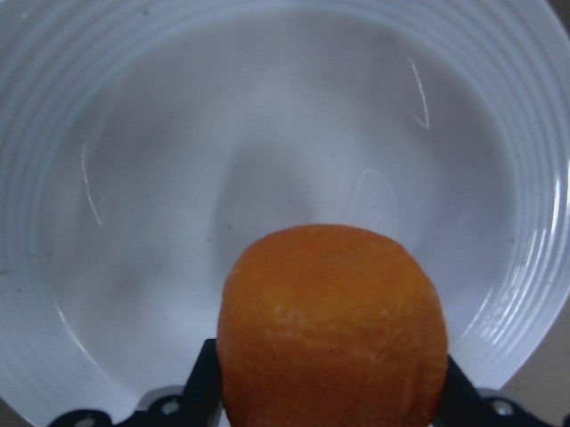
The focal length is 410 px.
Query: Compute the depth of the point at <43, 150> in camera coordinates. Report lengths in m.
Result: ~0.118m.
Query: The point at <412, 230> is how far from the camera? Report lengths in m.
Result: ~0.171m.
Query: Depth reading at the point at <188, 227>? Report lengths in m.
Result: ~0.157m.
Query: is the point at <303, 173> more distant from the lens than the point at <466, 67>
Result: Yep.
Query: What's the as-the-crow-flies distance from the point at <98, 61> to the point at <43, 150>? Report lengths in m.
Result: ~0.031m.
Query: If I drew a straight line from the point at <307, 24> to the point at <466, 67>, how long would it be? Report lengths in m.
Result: ~0.050m.
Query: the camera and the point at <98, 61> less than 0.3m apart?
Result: Yep.
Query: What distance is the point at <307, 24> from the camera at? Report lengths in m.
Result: ~0.116m.
